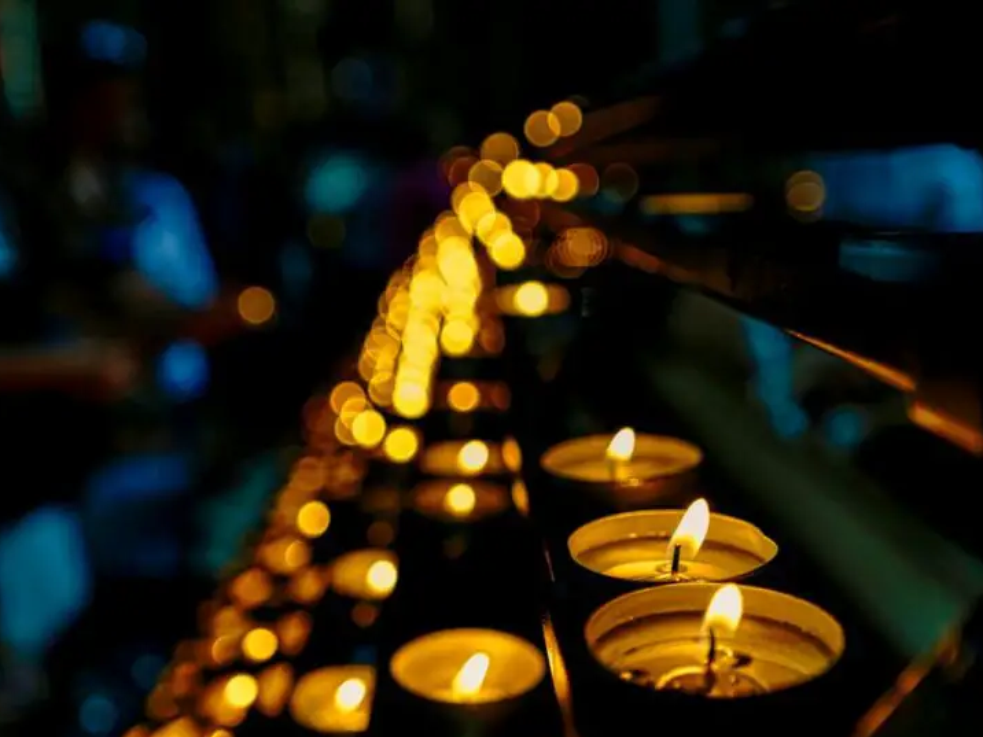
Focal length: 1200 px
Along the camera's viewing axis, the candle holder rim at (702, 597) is 19 cm out.
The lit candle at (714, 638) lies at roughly 19 cm from the camera.
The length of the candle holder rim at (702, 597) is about 4 cm.
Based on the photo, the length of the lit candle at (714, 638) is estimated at 4 cm.
